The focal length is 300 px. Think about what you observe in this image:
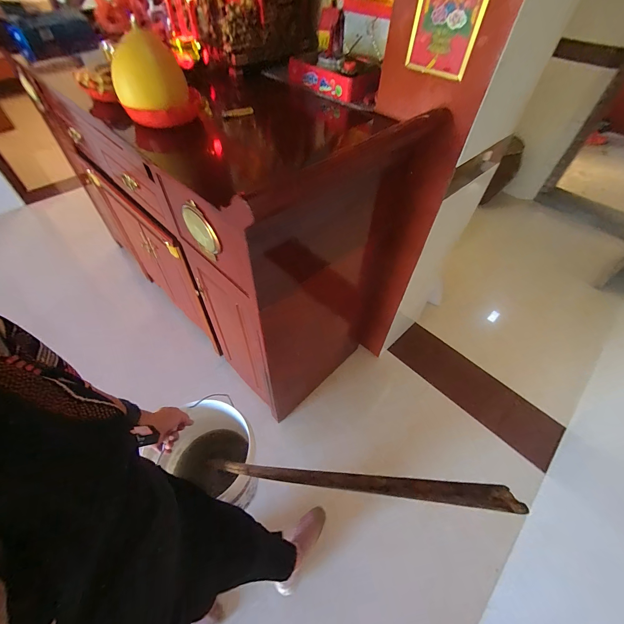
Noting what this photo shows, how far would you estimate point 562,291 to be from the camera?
2132mm

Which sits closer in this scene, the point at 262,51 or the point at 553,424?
the point at 262,51

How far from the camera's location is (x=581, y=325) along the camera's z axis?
6.335 ft

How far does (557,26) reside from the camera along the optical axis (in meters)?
0.731

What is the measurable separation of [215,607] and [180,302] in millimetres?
1303

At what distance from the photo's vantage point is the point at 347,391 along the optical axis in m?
1.519

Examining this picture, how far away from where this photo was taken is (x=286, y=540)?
3.331 ft

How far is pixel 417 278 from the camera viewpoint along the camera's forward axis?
60.42 inches

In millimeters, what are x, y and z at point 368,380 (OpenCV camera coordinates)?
(288, 344, 1535)

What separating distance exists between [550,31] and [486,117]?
0.677ft

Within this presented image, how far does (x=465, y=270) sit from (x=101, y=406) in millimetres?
2593

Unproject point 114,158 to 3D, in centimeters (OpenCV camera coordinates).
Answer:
(-61.6, -47.7, 94.6)

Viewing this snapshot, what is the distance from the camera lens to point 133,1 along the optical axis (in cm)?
137.5

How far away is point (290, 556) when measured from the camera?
3.201 feet

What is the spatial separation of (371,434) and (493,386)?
0.711 meters

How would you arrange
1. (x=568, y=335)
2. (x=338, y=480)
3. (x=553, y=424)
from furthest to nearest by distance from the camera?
(x=568, y=335) → (x=553, y=424) → (x=338, y=480)

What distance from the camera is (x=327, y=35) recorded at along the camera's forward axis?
40.55 inches

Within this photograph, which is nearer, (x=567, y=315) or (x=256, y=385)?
(x=256, y=385)

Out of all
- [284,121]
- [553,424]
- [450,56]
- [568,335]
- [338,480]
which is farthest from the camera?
[568,335]

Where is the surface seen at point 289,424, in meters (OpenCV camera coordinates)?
(-0.105, 0.532, 1.433)

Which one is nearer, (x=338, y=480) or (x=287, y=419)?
(x=338, y=480)

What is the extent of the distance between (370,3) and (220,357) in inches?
59.06

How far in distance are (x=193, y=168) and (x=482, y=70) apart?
810 millimetres
